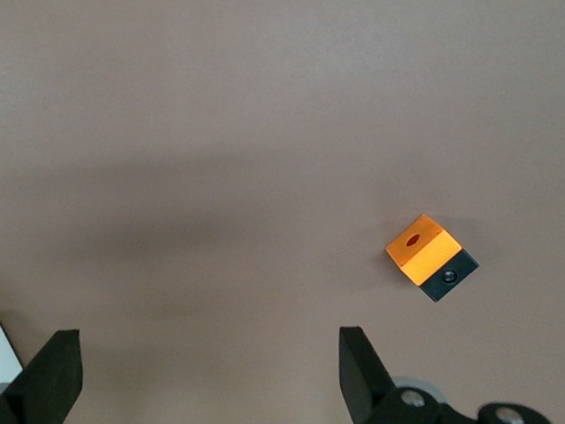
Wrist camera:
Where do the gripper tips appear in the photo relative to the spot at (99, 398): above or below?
above
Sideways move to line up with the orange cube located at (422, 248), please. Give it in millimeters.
236 millimeters right
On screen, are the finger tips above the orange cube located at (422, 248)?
no
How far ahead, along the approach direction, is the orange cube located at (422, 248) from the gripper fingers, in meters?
about 0.361 meters
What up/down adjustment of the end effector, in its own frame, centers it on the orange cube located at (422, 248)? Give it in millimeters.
71 millimeters down
